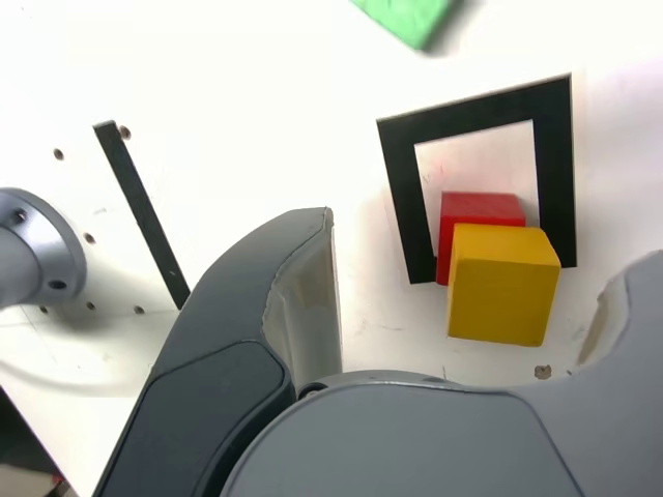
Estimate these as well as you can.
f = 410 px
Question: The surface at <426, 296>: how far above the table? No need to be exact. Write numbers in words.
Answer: Zero millimetres

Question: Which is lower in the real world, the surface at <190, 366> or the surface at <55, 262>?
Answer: The surface at <55, 262>

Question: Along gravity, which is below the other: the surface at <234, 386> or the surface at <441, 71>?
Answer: The surface at <441, 71>

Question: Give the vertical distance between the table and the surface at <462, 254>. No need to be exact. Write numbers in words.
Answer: Seventy-five millimetres

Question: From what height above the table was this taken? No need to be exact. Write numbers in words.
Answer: Two hundred thirty-six millimetres

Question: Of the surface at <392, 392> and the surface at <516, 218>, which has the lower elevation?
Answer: The surface at <516, 218>

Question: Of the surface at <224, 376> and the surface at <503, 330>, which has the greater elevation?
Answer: The surface at <224, 376>

